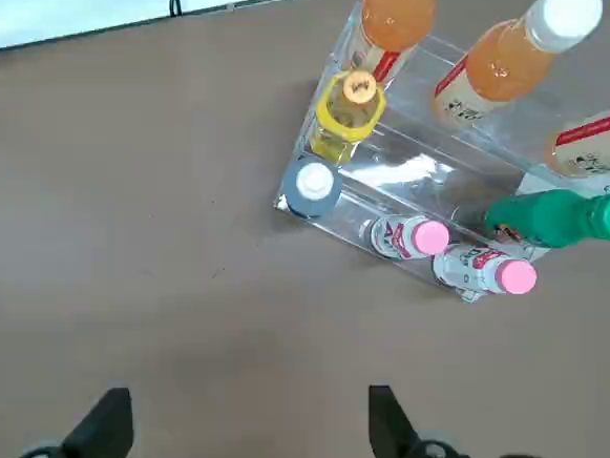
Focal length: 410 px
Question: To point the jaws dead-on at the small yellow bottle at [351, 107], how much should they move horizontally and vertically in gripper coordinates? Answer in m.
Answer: Right 0.074 metres / up 0.153 metres

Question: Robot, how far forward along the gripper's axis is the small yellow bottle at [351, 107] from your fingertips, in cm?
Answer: Roughly 22.2 centimetres

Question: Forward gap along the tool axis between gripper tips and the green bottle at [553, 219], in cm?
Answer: Roughly 27.5 centimetres

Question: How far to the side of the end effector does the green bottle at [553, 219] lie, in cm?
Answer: Right 29.7 centimetres

